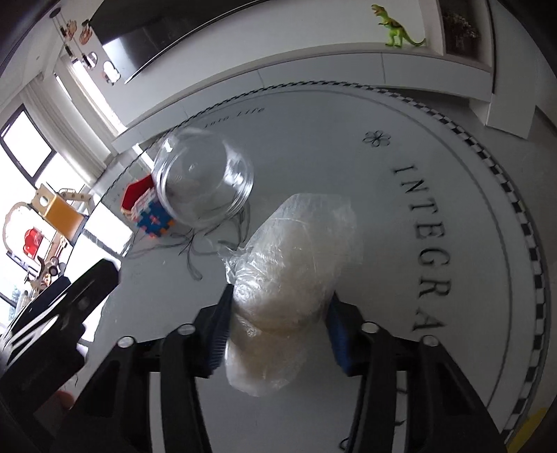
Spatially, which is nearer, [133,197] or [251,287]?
[251,287]

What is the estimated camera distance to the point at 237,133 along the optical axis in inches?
11.72

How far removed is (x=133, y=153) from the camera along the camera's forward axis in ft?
6.991

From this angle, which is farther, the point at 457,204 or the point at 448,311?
the point at 457,204

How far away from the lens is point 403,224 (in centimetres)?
13.6

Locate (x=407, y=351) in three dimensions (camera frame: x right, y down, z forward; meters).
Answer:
(0.049, 0.044, 0.062)

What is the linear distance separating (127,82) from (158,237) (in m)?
2.075

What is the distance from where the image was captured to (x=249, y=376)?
0.089 metres

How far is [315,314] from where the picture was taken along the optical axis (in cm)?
9.6

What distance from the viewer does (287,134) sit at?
0.248 m

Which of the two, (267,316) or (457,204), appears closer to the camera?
(267,316)

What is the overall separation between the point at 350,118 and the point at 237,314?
0.829 ft

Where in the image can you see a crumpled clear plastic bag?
(296, 264)

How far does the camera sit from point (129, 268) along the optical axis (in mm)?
213

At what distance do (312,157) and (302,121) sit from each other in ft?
0.295

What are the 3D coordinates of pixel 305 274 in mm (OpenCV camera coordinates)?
(13, 18, 99)

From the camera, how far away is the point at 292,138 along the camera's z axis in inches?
9.41

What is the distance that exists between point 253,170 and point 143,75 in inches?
77.99
